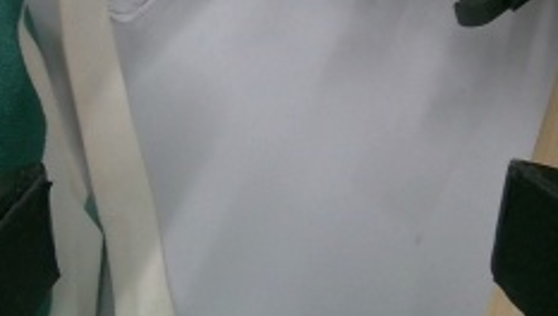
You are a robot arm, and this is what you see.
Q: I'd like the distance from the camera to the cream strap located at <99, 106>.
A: 22.2cm
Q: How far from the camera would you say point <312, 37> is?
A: 28.3cm
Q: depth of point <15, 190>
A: 8.0cm
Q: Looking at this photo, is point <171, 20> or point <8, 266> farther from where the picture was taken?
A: point <171, 20>
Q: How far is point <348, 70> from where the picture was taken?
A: 27.7cm
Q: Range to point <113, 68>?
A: 23.0cm
